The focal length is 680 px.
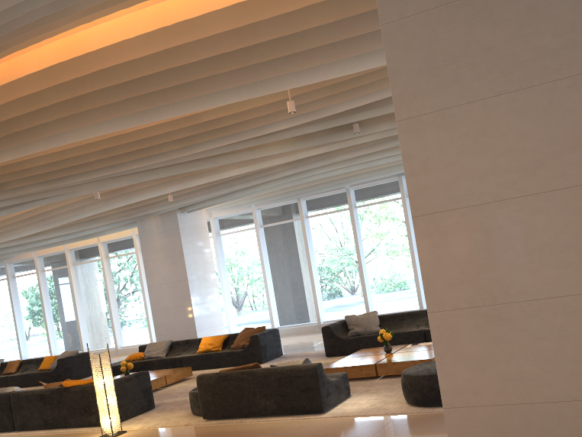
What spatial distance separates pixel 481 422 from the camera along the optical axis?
417 centimetres

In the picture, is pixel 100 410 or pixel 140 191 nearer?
pixel 100 410

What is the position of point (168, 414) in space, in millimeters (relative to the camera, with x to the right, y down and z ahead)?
(-1677, 2666, 9046)

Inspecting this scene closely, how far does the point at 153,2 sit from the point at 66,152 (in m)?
4.50

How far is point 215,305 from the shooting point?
17.1 metres

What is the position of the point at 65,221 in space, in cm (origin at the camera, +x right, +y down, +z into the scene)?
(-490, 7, 1480)

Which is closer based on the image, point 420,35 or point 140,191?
point 420,35

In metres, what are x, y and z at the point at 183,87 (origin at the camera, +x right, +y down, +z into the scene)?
(-1.10, -1.34, 7.10)

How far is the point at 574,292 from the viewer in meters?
3.94

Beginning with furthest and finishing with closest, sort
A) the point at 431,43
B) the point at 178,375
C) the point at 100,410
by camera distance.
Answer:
the point at 178,375, the point at 100,410, the point at 431,43

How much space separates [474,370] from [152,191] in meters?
9.58

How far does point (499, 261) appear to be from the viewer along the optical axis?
4135 millimetres

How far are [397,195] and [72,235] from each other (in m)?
8.58

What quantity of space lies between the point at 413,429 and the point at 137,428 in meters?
3.91

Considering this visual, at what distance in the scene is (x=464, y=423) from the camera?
166 inches

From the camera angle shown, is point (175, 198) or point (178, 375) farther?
point (175, 198)

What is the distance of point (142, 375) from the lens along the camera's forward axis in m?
9.55

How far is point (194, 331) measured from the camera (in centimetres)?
1620

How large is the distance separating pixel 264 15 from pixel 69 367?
11473mm

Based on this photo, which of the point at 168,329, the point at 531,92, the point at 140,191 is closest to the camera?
the point at 531,92

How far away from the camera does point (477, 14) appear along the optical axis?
4206 millimetres

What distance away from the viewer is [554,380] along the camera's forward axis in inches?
157

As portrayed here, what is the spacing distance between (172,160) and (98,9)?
4.83m
